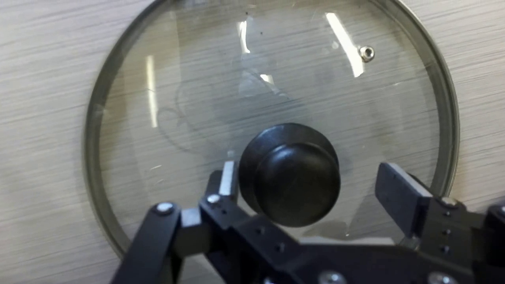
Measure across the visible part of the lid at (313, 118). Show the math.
Real size ≈ 25.4 cm
Endpoints: (85, 129), (457, 112)
Size in the image = √((457 - 85)² + (129 - 112)²) = 372 px
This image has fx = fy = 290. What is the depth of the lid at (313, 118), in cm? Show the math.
Distance = focal length × real size / size in the image = 290 × 25.4 / 372 = 19.8 cm
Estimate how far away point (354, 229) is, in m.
0.220
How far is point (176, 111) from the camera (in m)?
0.192
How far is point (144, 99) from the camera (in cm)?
18.9
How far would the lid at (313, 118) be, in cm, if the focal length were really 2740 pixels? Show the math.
Distance = focal length × real size / size in the image = 2740 × 25.4 / 372 = 187.1 cm
